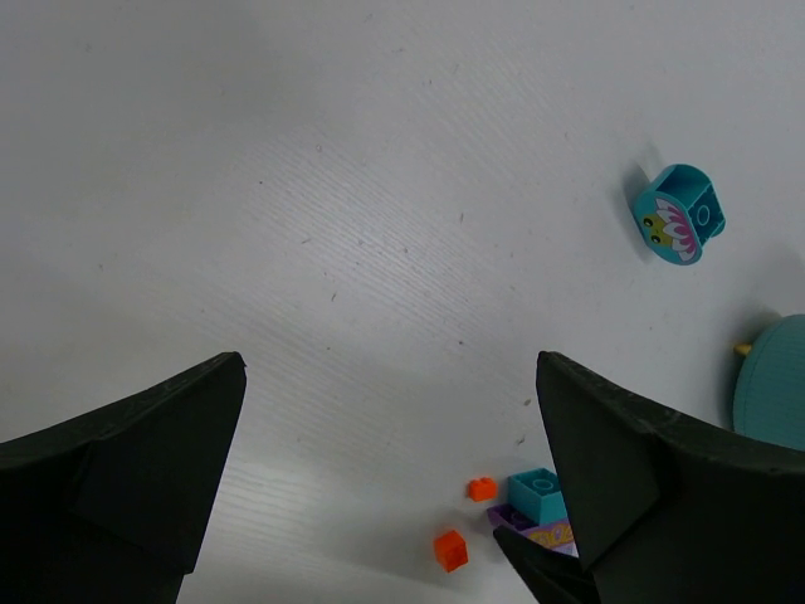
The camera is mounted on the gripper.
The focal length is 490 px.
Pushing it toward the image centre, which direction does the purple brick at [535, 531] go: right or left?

left

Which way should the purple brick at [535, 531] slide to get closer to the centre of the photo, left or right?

left

